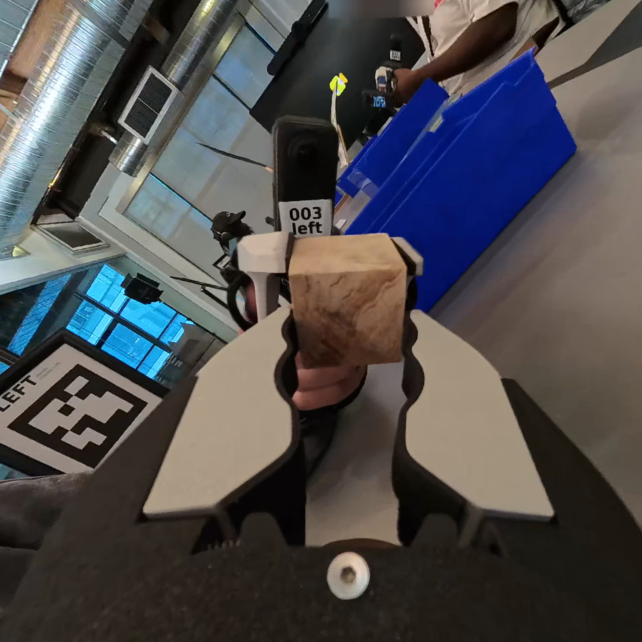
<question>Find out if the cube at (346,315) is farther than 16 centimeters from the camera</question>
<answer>no</answer>
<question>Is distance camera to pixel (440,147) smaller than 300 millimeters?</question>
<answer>no</answer>
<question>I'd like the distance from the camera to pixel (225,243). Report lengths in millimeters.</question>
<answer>1769</answer>
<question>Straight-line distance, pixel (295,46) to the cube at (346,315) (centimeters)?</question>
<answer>418.4</answer>
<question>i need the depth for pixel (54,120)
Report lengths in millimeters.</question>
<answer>2970</answer>
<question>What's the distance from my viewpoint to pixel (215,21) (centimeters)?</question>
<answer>387.4</answer>
